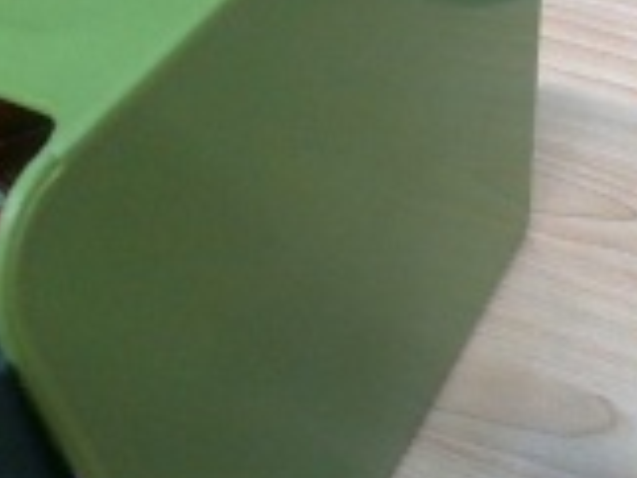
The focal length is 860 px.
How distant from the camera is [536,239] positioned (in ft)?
0.763

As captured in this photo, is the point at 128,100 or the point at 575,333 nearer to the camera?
the point at 128,100

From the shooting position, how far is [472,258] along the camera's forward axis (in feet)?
0.629

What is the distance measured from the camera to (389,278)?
151mm

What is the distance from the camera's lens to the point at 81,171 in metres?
0.077

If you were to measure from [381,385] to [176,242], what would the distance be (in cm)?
8.1

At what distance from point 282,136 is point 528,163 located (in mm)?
120

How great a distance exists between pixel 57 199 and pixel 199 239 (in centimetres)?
2.3

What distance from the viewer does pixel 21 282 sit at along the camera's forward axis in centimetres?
7.4

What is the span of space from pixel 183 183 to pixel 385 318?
73mm

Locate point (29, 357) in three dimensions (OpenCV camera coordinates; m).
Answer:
(-0.025, 0.010, 0.073)

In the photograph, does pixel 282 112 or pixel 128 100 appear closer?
pixel 128 100

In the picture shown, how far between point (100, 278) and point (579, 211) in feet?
0.591

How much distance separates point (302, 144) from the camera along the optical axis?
0.364 ft

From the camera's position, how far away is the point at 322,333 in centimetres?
13.3

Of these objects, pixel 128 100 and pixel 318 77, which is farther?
pixel 318 77

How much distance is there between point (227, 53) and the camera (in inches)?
3.61

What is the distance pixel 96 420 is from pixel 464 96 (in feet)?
0.328

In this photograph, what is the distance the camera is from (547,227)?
0.769 feet

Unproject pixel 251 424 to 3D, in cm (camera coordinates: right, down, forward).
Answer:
(-0.9, 2.6, 11.9)

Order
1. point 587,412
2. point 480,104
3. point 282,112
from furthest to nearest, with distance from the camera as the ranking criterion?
point 587,412
point 480,104
point 282,112

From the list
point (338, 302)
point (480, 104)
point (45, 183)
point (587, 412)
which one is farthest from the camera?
point (587, 412)

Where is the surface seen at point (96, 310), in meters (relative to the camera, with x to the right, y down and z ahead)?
(-0.022, 0.007, 0.084)
